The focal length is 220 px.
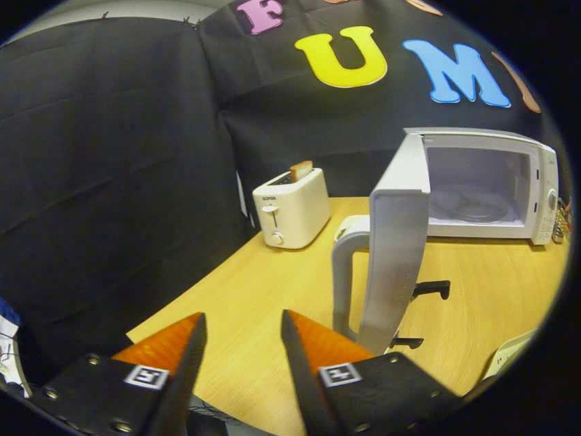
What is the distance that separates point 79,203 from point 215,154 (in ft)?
1.859

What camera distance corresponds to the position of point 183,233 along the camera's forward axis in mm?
752

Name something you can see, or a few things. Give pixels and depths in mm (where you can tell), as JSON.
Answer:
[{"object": "microwave", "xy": [485, 183]}, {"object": "wooden table", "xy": [485, 293]}, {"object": "white toaster", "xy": [291, 207], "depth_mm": 485}, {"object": "glass turntable", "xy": [469, 207]}, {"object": "pale handle", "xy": [342, 272], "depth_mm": 169}]

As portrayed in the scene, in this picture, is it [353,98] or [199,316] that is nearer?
[199,316]

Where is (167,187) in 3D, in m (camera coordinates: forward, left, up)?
(0.682, 0.418, 0.125)

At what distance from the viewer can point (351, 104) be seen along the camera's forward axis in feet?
2.163

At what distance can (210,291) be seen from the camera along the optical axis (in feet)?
1.376

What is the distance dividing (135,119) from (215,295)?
683mm

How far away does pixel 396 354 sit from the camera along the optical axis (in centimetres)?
7.3

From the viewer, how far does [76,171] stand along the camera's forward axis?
0.411 meters

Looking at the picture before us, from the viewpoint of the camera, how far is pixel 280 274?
444 millimetres

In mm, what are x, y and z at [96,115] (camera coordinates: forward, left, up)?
(426, 572, 390)

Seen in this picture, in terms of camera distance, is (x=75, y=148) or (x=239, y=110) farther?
(x=239, y=110)

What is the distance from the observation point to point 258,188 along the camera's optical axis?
1.685 feet

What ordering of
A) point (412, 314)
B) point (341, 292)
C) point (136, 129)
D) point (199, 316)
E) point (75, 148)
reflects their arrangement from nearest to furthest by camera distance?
point (199, 316)
point (341, 292)
point (412, 314)
point (75, 148)
point (136, 129)

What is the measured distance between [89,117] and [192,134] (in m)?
0.407

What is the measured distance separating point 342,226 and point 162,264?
2.010ft

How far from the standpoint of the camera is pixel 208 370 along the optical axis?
232 millimetres
